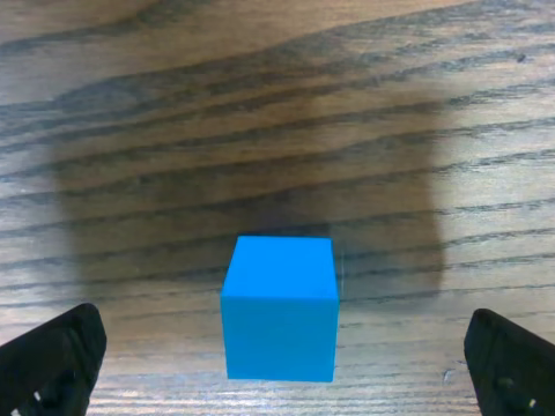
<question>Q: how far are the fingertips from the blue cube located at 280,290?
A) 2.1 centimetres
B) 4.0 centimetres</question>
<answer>A)</answer>
